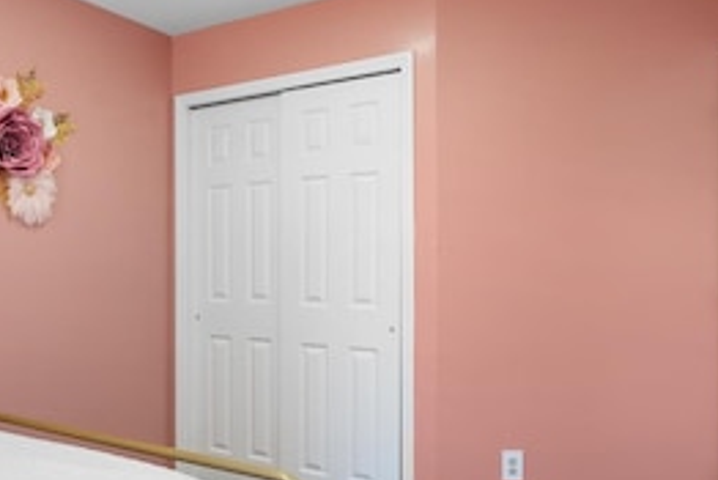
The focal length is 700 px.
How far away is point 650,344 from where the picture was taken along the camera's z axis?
2995 millimetres

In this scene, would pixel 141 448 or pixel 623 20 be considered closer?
pixel 141 448

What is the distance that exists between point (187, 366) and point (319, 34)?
1710 mm

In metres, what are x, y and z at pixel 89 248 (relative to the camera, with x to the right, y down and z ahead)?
(-1.21, 0.04, 2.93)

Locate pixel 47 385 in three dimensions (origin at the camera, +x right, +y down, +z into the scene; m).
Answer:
(-1.30, 0.61, 2.68)

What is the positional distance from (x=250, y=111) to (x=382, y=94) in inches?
26.8

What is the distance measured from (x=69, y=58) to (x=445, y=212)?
171 centimetres

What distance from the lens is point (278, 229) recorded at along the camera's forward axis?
10.8 feet

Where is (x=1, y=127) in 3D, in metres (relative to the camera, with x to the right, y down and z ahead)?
(-1.38, -0.43, 2.48)

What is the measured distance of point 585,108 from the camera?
301 centimetres

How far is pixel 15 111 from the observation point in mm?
2527

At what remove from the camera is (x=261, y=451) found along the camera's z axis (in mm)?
3317

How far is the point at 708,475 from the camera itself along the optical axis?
300 centimetres

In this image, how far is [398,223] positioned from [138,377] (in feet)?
4.62

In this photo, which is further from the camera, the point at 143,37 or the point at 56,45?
the point at 143,37

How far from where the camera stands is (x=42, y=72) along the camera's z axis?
2708 mm

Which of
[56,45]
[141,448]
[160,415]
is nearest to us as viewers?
[141,448]

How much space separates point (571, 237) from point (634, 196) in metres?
0.28

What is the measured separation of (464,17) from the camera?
9.75ft

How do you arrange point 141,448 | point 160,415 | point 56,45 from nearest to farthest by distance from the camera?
point 141,448 → point 56,45 → point 160,415

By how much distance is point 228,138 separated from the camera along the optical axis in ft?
11.2

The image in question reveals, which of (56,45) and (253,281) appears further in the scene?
(253,281)

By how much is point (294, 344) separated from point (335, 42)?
1362 millimetres
